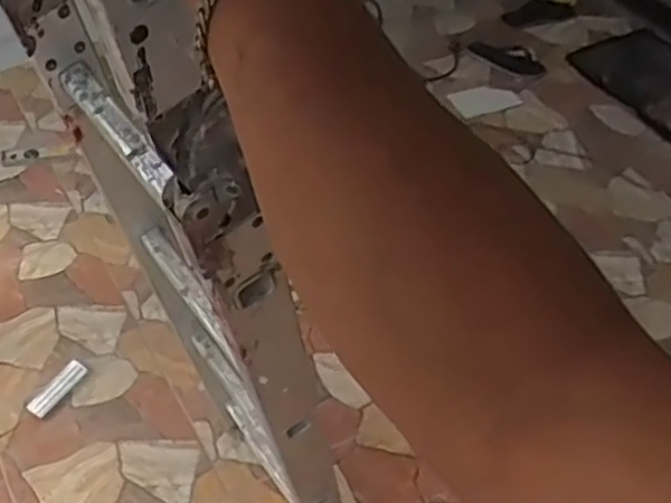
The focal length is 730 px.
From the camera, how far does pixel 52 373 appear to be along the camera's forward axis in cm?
156.6

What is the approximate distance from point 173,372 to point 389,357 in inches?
55.12

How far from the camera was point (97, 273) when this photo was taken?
176.1 centimetres

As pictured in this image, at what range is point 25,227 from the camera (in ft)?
5.87

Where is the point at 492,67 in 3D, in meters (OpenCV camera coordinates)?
(0.437, -0.546, 2.386)

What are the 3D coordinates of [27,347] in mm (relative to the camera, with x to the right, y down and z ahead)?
(-719, 224, 1601)

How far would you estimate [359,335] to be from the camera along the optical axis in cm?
26.5

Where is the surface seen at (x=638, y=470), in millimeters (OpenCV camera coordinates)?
(80, 61, 226)

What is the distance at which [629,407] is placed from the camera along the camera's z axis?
0.24 m

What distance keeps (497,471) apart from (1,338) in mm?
1606

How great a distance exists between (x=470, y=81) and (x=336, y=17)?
221.9 centimetres

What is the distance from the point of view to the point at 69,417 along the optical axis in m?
1.51

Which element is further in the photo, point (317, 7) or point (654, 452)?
point (317, 7)

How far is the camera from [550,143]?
2253mm

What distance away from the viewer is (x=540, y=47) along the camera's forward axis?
7.768 ft

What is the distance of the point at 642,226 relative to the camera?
6.808ft

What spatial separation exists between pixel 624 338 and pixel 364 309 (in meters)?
0.08

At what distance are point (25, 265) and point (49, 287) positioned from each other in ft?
0.31

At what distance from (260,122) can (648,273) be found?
1.88 meters
